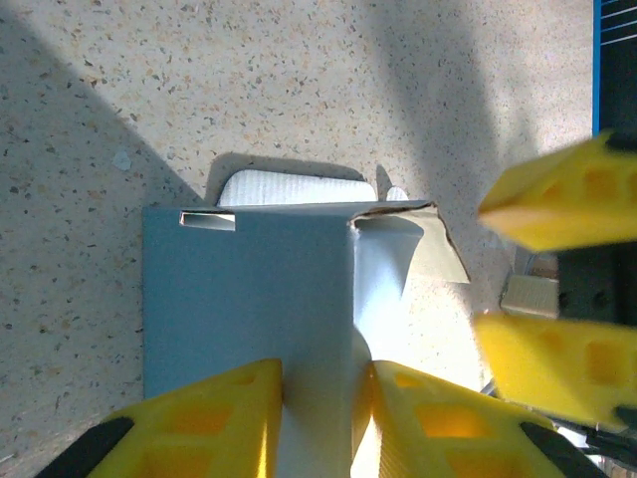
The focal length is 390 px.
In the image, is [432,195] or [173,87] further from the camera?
[432,195]

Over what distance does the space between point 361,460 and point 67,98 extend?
0.165 metres

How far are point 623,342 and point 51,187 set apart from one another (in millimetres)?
196

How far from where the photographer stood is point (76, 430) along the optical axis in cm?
16.3

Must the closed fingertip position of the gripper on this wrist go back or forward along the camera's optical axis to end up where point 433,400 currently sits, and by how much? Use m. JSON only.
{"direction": "back", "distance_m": 0.024}

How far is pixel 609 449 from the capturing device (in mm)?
362

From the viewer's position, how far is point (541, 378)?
10.3 centimetres

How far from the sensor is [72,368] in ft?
0.525

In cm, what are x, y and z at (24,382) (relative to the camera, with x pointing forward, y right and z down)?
(15.0, -11.5, 5.7)

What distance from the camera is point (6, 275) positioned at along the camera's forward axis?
144 millimetres

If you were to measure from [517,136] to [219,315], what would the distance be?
1.321 ft

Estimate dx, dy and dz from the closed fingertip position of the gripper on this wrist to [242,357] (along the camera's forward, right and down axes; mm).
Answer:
(13, -22, -2)

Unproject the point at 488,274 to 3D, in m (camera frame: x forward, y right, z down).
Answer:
(0.390, 0.171, 0.036)

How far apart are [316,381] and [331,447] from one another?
1.4cm

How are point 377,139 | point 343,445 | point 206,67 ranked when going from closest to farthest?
point 343,445 → point 206,67 → point 377,139

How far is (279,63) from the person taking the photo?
213mm

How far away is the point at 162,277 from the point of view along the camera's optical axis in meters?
0.154

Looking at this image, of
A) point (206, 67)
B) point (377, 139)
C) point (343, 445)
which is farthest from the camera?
point (377, 139)

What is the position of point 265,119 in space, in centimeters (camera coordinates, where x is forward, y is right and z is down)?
(21.0, -2.9, -6.5)

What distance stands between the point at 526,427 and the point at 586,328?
0.055 meters

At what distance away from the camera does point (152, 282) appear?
164 mm

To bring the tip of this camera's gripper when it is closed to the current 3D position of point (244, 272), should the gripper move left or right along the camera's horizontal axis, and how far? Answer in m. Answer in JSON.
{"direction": "left", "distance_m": 0.021}

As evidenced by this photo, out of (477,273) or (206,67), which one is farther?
(477,273)

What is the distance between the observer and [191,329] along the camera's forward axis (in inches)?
5.25

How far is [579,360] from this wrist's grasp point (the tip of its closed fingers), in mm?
67

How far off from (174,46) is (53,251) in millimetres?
104

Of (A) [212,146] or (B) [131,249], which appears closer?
(B) [131,249]
